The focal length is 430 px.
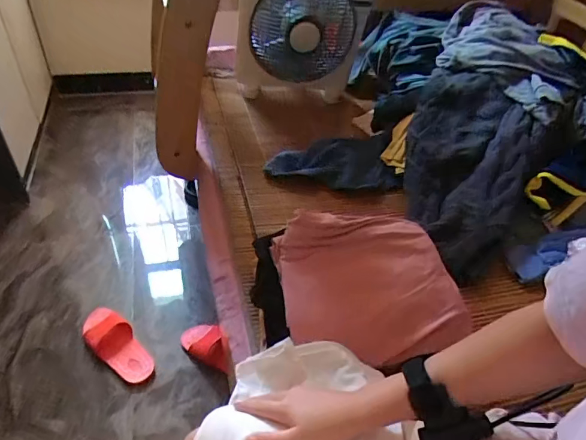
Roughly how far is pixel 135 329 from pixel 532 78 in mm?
1128

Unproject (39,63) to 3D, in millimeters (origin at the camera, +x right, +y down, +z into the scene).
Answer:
(-953, -590, 1616)

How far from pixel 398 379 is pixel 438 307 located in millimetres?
223

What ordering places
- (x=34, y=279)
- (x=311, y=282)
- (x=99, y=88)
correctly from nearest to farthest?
(x=311, y=282) < (x=34, y=279) < (x=99, y=88)

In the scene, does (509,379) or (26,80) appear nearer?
(509,379)

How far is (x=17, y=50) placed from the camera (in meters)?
1.43

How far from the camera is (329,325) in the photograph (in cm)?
60.8

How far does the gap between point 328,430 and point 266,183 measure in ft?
1.86

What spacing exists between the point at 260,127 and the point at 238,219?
38.5 centimetres

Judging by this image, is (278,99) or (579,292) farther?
(278,99)

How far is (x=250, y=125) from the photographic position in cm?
111.0

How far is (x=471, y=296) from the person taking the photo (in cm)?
76.7

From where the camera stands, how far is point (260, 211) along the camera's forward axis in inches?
33.81

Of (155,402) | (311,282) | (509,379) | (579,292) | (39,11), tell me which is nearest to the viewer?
(579,292)

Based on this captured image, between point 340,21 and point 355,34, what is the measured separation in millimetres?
136

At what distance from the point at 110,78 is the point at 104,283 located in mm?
999

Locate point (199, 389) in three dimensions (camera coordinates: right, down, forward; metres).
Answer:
(-0.210, 0.381, 0.967)

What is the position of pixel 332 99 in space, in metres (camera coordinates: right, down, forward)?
(0.122, -0.370, 1.315)

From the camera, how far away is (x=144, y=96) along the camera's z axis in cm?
194.3

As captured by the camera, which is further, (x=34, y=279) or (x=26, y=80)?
(x=26, y=80)

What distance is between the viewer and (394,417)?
0.42m

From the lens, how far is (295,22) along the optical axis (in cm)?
106.9

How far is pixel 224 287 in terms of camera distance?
0.74m
